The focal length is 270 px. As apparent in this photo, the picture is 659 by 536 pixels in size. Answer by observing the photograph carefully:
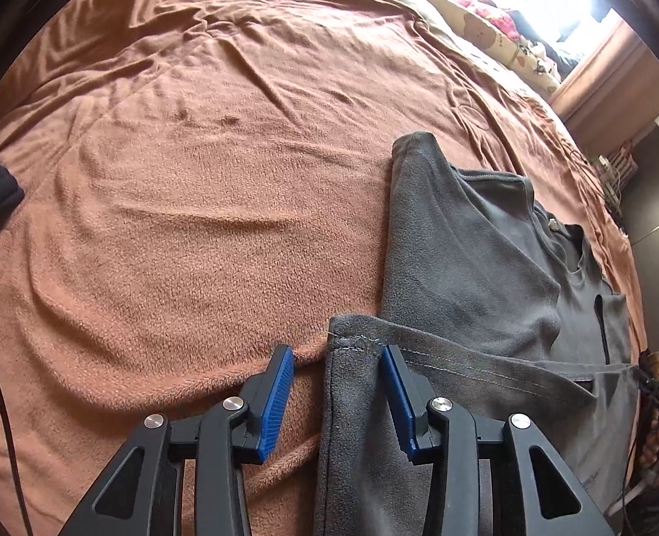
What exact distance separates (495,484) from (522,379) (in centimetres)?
11.1

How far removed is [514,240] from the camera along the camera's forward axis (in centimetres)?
21.0

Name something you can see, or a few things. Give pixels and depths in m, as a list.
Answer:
- brown blanket (199, 185): 0.146 m
- hem (421, 350): 0.122 m
- grey shirt (461, 248): 0.174 m

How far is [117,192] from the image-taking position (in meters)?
0.126

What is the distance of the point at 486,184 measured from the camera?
9.20 inches

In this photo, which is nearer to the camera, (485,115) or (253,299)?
(253,299)

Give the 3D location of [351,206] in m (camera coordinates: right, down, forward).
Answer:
(0.014, -0.040, 0.174)

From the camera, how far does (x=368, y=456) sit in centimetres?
9.5

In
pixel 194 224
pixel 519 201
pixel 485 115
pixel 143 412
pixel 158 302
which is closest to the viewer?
pixel 143 412

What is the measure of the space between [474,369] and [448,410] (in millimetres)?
73

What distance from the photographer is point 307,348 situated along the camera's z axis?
0.122 m

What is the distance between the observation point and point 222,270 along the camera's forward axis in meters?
0.129

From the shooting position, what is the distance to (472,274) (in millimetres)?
168

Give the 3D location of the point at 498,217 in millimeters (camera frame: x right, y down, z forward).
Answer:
(159, -49, 218)

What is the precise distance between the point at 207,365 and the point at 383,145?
21.5 centimetres

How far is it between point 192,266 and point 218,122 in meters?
0.126

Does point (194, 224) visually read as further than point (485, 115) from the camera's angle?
No

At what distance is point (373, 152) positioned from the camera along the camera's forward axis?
21.1cm
